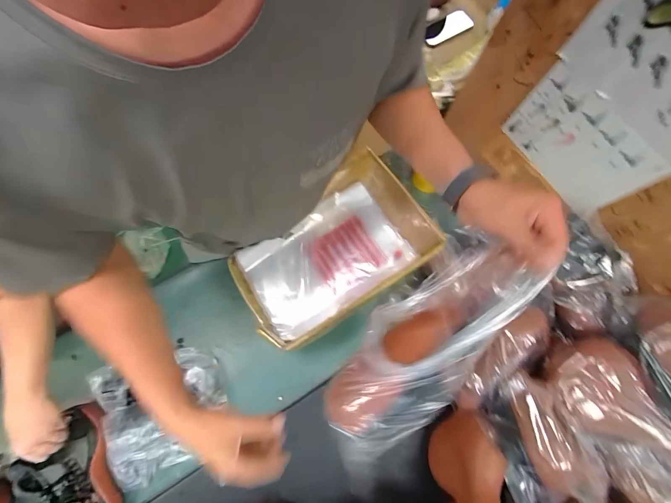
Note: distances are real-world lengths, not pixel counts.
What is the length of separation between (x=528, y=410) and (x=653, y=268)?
42.0 cm

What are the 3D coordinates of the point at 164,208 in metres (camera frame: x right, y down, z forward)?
(-0.160, -0.040, 0.277)

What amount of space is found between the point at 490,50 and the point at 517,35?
0.233 ft

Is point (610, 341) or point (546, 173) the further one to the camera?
point (546, 173)

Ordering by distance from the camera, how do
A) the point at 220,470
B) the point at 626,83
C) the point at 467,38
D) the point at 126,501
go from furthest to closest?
the point at 467,38
the point at 126,501
the point at 626,83
the point at 220,470

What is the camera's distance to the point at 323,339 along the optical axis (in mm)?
807

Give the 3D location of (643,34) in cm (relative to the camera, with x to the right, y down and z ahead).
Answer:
(48.1, -34.0, 46.1)

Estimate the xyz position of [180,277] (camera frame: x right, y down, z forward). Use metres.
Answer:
(-0.404, 0.067, 0.771)

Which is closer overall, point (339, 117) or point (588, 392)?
point (339, 117)

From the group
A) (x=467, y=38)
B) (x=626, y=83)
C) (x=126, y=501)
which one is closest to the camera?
(x=626, y=83)

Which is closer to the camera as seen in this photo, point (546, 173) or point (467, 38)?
point (546, 173)

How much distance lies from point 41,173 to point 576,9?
0.788 meters

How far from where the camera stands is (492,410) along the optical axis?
1.847 ft

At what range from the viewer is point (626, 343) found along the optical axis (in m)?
0.574

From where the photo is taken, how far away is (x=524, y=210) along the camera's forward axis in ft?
1.070

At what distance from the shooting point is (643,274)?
2.101 feet

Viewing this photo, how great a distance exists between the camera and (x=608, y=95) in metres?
0.530

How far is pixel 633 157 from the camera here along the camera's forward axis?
54.5 centimetres

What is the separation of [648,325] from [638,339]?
3.3 centimetres

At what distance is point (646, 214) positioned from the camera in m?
0.574

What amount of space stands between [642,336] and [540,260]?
44.6 centimetres

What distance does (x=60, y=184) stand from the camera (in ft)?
0.722

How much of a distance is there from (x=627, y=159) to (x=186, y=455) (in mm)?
1053
